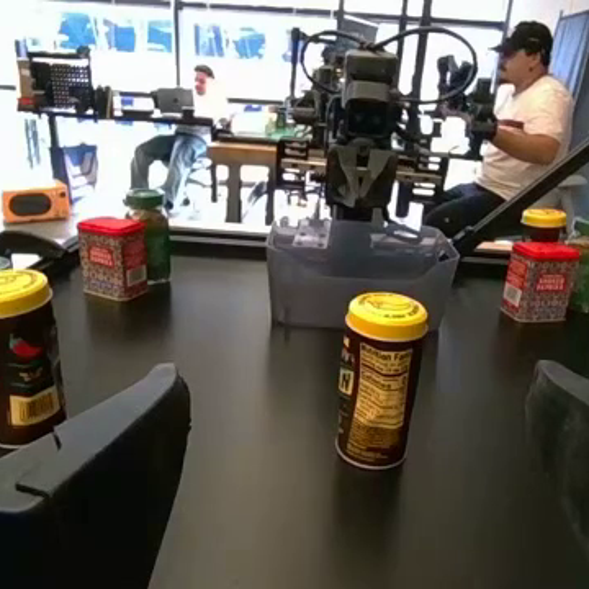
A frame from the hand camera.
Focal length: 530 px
Which vertical line of a 3x3 composition grid lies closer to the red spice tin at pixel [539, 283]: right or left?

Right

If each half of the frame held a separate inventory, which half's inventory, right or left, would be missing the yellow-lidded jar at pixel [386, 319]?

Left

Would you be wrong to say the yellow-lidded jar at pixel [386, 319] is in neither the centre nor the right of the picture?

Yes

